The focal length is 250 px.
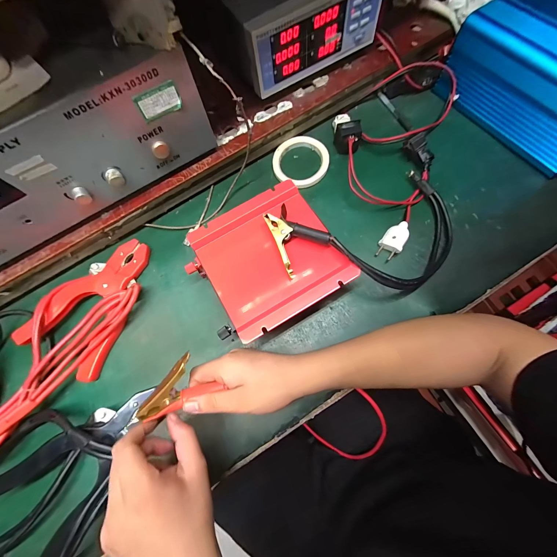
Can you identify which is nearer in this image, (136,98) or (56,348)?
(136,98)

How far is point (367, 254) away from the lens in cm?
38.7

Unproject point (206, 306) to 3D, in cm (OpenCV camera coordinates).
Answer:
(-10.9, 4.2, 38.5)

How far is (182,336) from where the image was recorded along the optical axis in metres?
0.37

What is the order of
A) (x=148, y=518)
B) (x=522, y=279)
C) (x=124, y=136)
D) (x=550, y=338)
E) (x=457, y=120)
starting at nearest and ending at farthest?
(x=148, y=518)
(x=550, y=338)
(x=124, y=136)
(x=457, y=120)
(x=522, y=279)

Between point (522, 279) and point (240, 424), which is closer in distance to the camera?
point (240, 424)

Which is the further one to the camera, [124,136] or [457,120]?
[457,120]

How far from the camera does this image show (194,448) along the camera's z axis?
0.855ft

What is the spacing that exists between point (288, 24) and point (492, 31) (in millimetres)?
290

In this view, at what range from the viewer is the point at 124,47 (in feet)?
0.87

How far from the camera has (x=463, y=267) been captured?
361mm

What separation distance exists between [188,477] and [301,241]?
0.28m

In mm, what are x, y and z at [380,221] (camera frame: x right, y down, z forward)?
(161, -89, 400)

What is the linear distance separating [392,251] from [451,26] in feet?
1.32

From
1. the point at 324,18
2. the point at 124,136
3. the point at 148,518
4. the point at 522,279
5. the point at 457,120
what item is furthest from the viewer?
the point at 522,279

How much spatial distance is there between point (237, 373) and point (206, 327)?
0.403ft

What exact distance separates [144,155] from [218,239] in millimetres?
149

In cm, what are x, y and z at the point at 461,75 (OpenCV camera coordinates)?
(29.6, -33.0, 41.3)

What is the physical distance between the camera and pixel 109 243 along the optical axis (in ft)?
1.37

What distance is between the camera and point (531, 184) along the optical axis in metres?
0.39

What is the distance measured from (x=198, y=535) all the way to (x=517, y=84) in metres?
0.67

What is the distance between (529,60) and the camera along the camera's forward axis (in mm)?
343

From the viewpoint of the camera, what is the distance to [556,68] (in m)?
0.32
